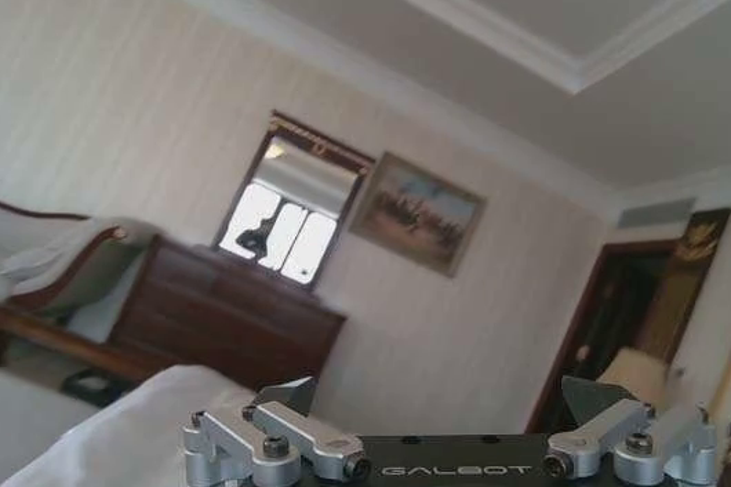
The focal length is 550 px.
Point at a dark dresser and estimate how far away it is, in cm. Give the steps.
Pixel: (202, 305)
Edge pixels: (135, 283), (321, 368)
Size in the image = √((321 − 135)² + (368 − 283)²) = 205 px
True size ≈ 111.9 cm
Depth = focal length × true size / size in the image = 550 × 111.9 / 205 = 300.2 cm
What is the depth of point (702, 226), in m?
3.05
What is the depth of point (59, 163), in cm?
329.8
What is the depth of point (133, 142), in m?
3.39
